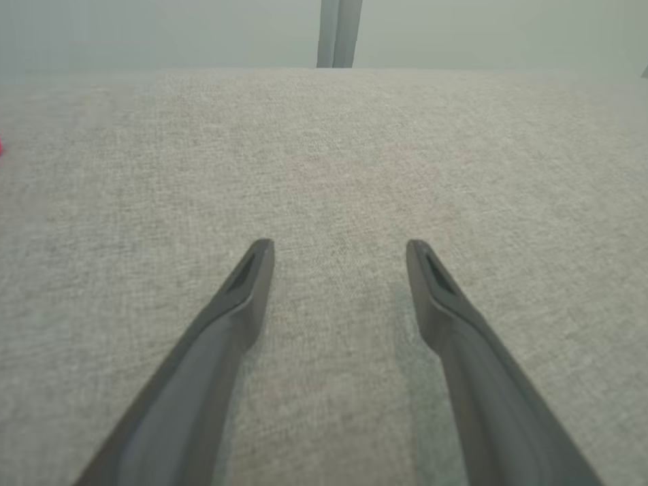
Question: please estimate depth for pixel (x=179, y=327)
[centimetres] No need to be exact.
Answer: I'd estimate 10 cm.

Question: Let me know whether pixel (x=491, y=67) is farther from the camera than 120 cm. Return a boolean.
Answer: False

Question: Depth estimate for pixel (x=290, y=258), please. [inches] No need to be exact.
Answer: The camera is 5 in from pixel (x=290, y=258).

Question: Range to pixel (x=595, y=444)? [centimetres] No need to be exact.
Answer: Maybe 9 cm.

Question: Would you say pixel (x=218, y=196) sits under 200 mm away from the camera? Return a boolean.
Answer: True

